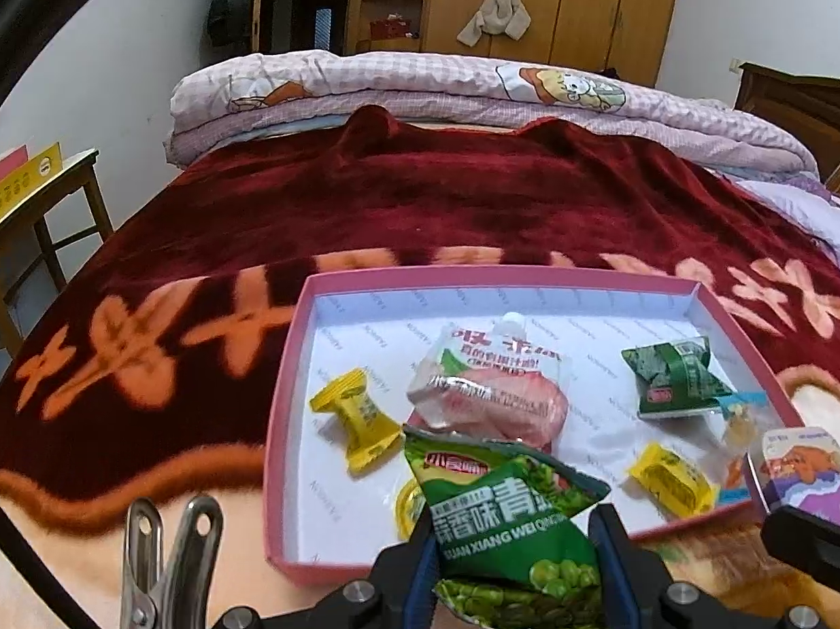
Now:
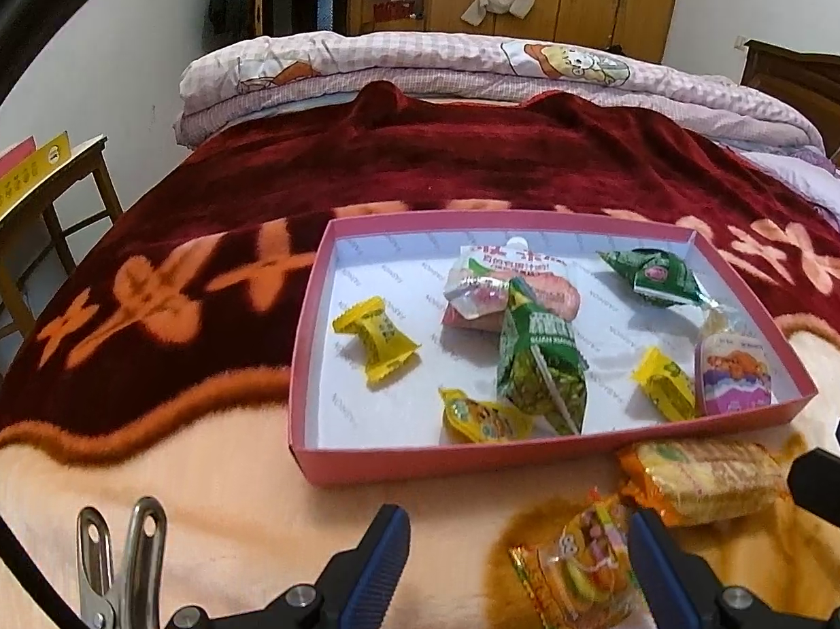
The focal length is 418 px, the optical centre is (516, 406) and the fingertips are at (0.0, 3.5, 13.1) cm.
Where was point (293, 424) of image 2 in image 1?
[269, 522]
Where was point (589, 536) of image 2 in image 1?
out of view
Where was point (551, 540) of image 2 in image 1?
out of view
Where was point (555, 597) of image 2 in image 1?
out of view
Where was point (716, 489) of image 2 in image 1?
[716, 589]
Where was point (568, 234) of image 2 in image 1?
[565, 290]
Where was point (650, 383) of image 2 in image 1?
[646, 475]
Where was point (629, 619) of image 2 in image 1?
out of view
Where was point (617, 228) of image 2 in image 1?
[616, 282]
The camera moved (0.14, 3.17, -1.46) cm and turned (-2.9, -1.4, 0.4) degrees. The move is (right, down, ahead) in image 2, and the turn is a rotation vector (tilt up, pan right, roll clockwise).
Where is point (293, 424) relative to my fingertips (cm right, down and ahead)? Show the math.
Same point in image 1: (269, 522)
Lens distortion: too large to triangulate
Estimated depth ≈ 14.4 cm
Right of the camera ≈ -8.5 cm
Down from the camera ≈ 0.7 cm
From the fingertips = (right, down, depth) − fingertips = (-8.5, 0.7, 14.4) − (0.0, 3.5, 13.1) = (-8.5, -2.8, 1.3) cm
Between the fingers? no
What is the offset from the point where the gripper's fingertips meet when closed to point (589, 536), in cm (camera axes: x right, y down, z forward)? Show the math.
Same point in image 1: out of view, so can't triangulate
Estimated depth ≈ 13.2 cm
Right of the camera ≈ 2.4 cm
Down from the camera ≈ 4.3 cm
From the fingertips = (right, down, depth) − fingertips = (2.4, 4.3, 13.2) − (0.0, 3.5, 13.1) = (2.4, 0.8, 0.1) cm
Between the fingers? maybe
